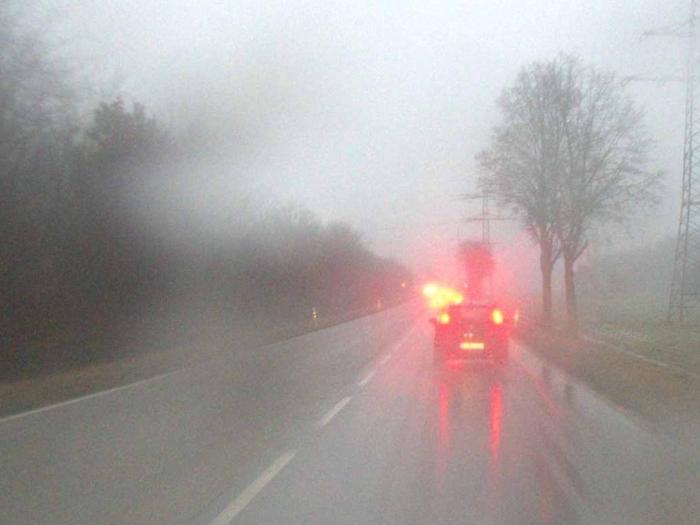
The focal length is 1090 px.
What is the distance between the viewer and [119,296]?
32570 millimetres

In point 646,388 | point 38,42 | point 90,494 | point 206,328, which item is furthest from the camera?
point 206,328

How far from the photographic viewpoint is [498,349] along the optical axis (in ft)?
74.7

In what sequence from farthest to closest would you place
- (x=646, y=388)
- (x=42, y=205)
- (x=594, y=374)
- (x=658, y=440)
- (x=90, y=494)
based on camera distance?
(x=42, y=205) → (x=594, y=374) → (x=646, y=388) → (x=658, y=440) → (x=90, y=494)

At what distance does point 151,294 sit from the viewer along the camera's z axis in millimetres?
38868

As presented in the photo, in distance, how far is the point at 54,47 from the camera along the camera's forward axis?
86.4 ft

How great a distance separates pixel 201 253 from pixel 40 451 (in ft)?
119

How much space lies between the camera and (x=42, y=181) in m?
29.2

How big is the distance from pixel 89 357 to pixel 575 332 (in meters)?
20.4

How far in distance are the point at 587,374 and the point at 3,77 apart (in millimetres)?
14832

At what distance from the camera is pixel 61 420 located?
1399 cm

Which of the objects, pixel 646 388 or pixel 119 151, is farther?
pixel 119 151

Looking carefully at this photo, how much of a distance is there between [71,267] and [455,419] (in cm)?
1164

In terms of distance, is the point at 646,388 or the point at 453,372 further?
the point at 453,372

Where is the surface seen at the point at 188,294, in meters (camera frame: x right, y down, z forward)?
(-6.52, 1.29, 45.55)

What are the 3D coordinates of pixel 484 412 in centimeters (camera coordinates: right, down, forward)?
(281, 301, 2274)

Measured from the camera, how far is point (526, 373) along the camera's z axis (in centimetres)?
2255

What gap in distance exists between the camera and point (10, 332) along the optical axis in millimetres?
25177

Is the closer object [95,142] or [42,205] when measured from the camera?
[42,205]

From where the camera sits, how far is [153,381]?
2027cm

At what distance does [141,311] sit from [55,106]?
9.09 metres

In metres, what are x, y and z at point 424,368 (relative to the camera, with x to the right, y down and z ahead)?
(1.58, 2.13, 22.89)

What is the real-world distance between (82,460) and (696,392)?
8572 millimetres
